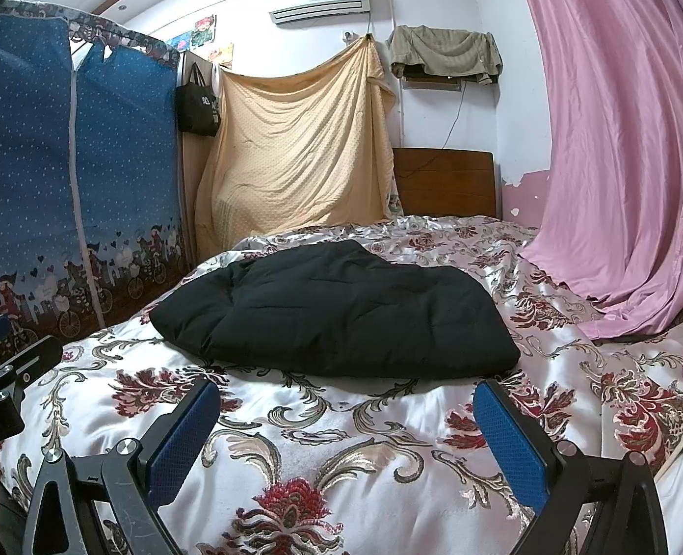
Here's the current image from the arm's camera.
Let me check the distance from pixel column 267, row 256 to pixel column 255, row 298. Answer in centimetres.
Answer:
17.8 cm
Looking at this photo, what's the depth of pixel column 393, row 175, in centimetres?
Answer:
189.7 cm
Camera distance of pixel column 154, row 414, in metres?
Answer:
0.215 m
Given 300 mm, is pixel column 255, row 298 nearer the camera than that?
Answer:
no
